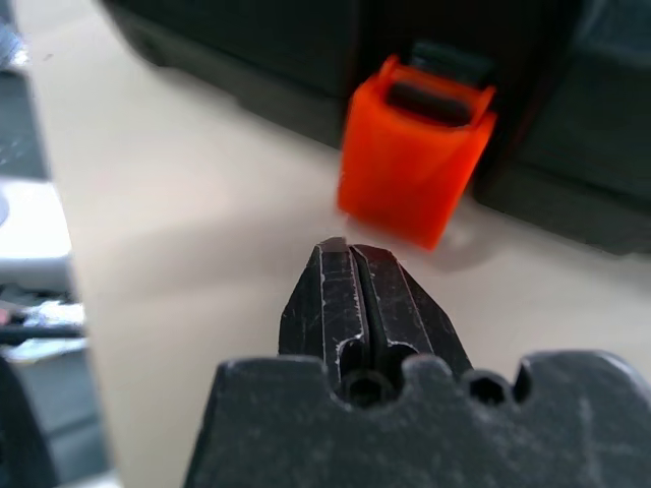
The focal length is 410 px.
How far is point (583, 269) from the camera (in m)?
0.101
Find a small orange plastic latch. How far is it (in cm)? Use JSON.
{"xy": [415, 153], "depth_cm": 7.9}
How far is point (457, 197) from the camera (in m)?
0.084
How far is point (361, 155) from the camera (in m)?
0.086
